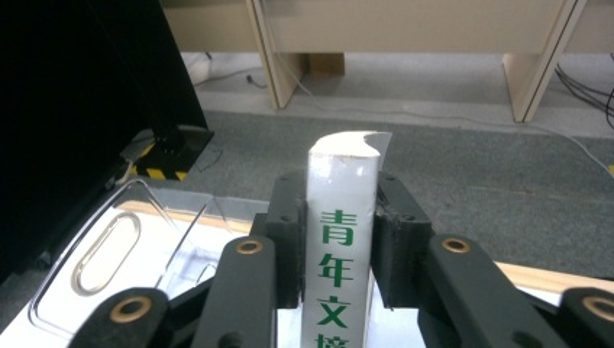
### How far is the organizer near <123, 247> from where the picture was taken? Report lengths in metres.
0.31

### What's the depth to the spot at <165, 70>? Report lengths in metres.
1.30

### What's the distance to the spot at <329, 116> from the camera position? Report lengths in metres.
1.64

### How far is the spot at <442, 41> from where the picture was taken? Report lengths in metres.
1.26

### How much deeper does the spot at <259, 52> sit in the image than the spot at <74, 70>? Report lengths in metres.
0.34

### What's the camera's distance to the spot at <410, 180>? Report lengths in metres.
1.27

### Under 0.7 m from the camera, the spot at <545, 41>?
no

